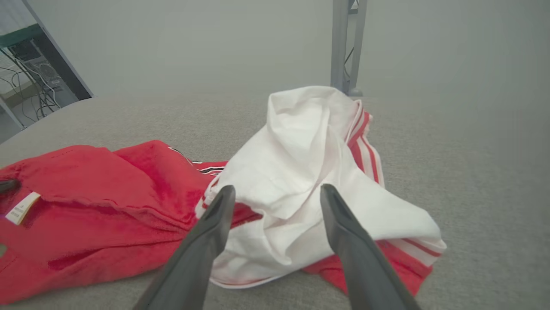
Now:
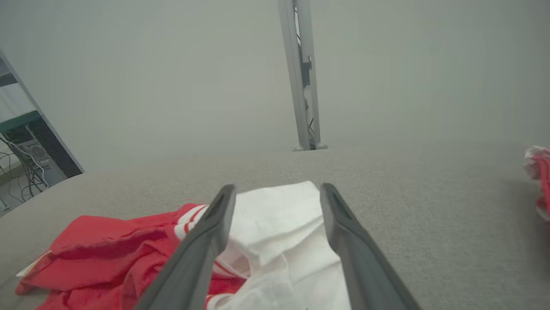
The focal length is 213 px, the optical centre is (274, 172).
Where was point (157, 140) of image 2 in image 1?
[168, 66]
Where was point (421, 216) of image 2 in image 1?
[498, 205]
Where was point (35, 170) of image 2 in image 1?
[47, 90]
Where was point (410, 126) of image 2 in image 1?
[471, 79]
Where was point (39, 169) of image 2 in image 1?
[50, 90]
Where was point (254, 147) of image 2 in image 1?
[276, 85]
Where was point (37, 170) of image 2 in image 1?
[48, 91]
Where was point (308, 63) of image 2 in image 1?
out of view
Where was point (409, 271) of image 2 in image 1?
[478, 279]
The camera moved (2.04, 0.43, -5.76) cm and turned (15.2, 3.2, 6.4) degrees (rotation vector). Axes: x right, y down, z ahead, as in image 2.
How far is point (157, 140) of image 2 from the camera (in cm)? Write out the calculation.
Match in image 1: (168, 66)
Lens distortion: small
Without the rotation = (168, 66) rotated by (-15.2, -3.2, -6.4) degrees = (155, 139)
Shift in x = 155 - 157 = -2 px, too small to triangulate
Estimated depth ≈ 78.5 cm
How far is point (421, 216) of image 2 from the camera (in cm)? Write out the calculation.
Match in image 1: (498, 205)
Lens distortion: too large to triangulate
Estimated depth ≈ 22.0 cm
